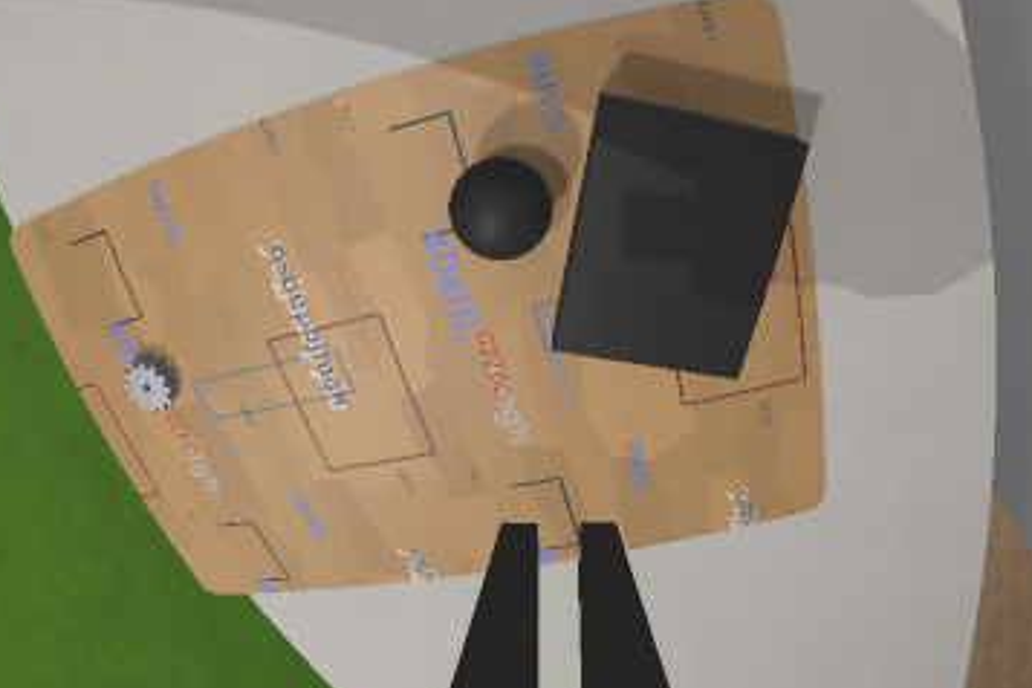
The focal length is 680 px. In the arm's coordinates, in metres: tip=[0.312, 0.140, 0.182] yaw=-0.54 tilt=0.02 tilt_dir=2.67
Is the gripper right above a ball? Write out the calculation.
Ball: pixel (501, 209)
Where the gripper would land: (564, 225)
Error right in the picture ≈ -0.023 m
Error up in the picture ≈ 0.020 m
Picture right, in the arm's axes = (cos(yaw), sin(yaw)) = (cos(-0.54), sin(-0.54)) = (0.858, -0.514)
Picture up, in the arm's axes = (-sin(yaw), cos(yaw)) = (0.514, 0.858)
Move = error right × picture right + error up × picture up = -0.023 × (0.858, -0.514) + 0.020 × (0.514, 0.858) = (-0.009, 0.029) m
Target = tip + move = (0.312, 0.140) + (-0.009, 0.029) = (0.303, 0.169) m
Distance to move = √((-0.009)² + 0.029²) = 0.030 m
Lined up (within 0.02 m)? 0.030 ≥ 0.02, so no
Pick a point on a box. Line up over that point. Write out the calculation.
Box: pixel (674, 238)
Where the gripper would land: (564, 225)
Error right in the picture ≈ 0.045 m
Error up in the picture ≈ 0.003 m
Picture right, in the arm's axes = (cos(yaw), sin(yaw)) = (cos(-0.54), sin(-0.54)) = (0.858, -0.514)
Picture up, in the arm's axes = (-sin(yaw), cos(yaw)) = (0.514, 0.858)
Move = error right × picture right + error up × picture up = 0.045 × (0.858, -0.514) + 0.003 × (0.514, 0.858) = (0.040, -0.021) m
Target = tip + move = (0.312, 0.140) + (0.040, -0.021) = (0.352, 0.119) m
Distance to move = √(0.040² + (-0.021)²) = 0.045 m
Lined up before the move (within 0.02 m)? 0.045 ≥ 0.02, so no
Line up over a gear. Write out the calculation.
Gear: pixel (151, 383)
Where the gripper would land: (564, 225)
Error right in the picture ≈ -0.227 m
Error up in the picture ≈ -0.081 m
Picture right, in the arm's axes = (cos(yaw), sin(yaw)) = (cos(-0.54), sin(-0.54)) = (0.858, -0.514)
Picture up, in the arm's axes = (-sin(yaw), cos(yaw)) = (0.514, 0.858)
Move = error right × picture right + error up × picture up = -0.227 × (0.858, -0.514) + (-0.081) × (0.514, 0.858) = (-0.236, 0.047) m
Target = tip + move = (0.312, 0.140) + (-0.236, 0.047) = (0.076, 0.187) m
Distance to move = √((-0.236)² + 0.047²) = 0.241 m
Lined up before the move (within 0.02 m)? 0.241 ≥ 0.02, so no
